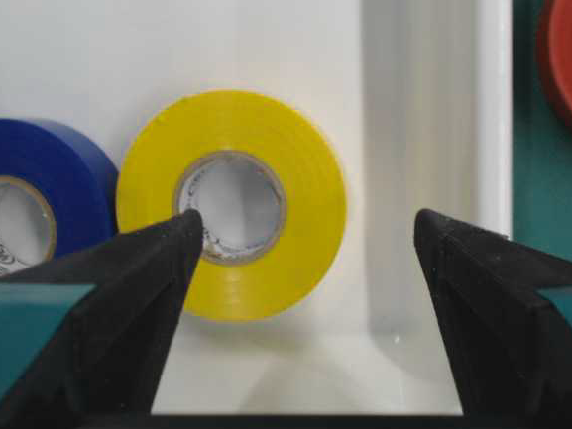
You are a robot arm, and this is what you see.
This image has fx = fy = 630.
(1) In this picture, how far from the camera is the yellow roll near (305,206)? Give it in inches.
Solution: 7.9 in
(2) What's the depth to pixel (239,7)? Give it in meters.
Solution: 0.215 m
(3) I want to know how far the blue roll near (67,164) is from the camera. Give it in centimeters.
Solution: 21.1 cm
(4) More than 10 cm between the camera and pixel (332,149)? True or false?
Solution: true
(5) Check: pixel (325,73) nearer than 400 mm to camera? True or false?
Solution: true
